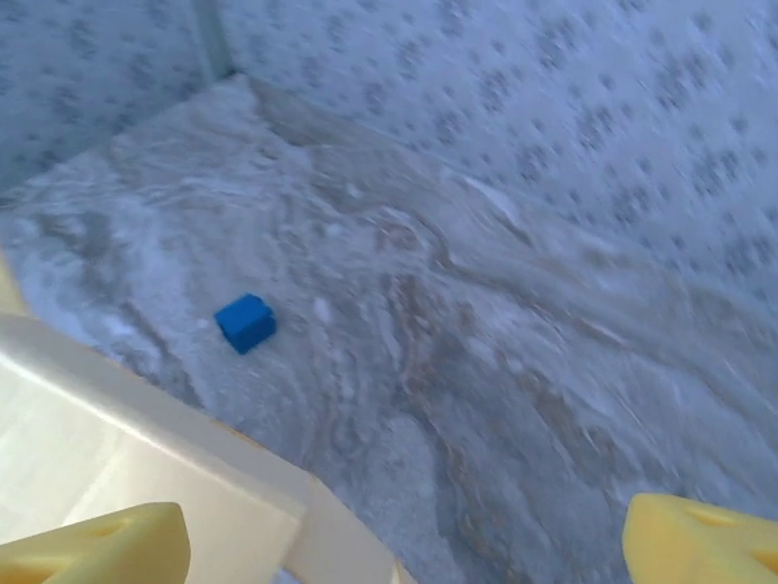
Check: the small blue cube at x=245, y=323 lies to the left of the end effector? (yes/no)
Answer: Yes.
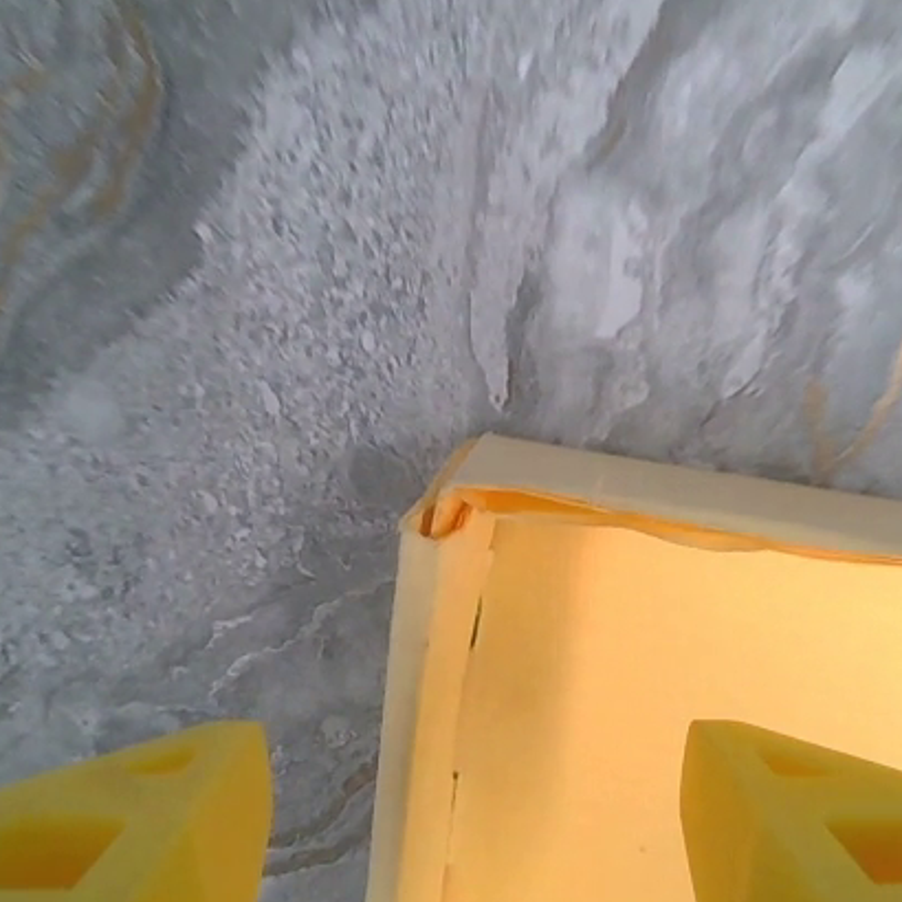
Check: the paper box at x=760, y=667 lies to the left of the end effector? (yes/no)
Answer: No.
